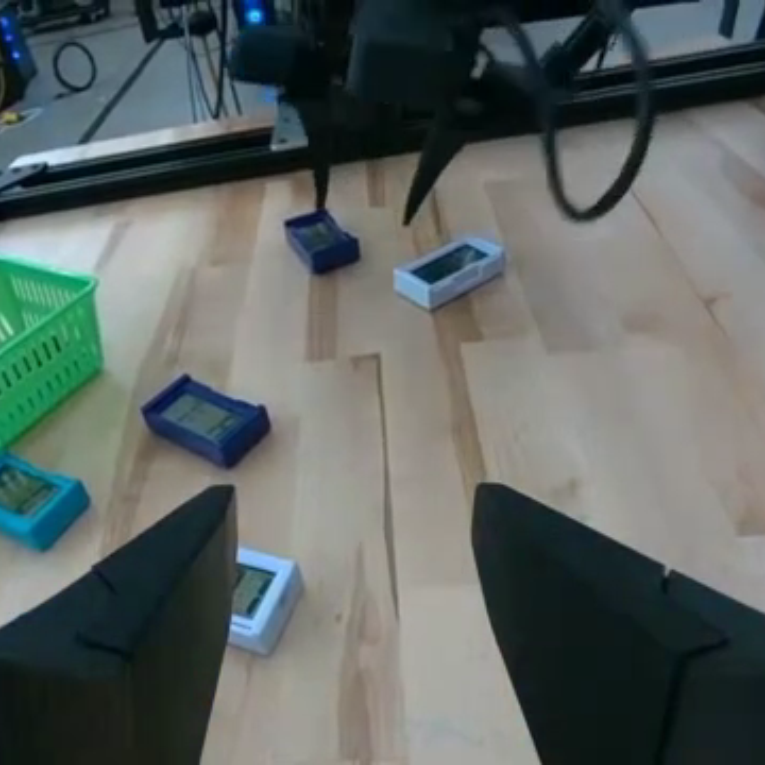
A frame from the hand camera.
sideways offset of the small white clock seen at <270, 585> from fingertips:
Left by 2.1 cm.
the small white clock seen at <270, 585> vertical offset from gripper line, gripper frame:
Down by 10.8 cm.
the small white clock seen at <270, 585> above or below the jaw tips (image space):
Below.
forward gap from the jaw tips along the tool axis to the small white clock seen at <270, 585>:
12.9 cm.
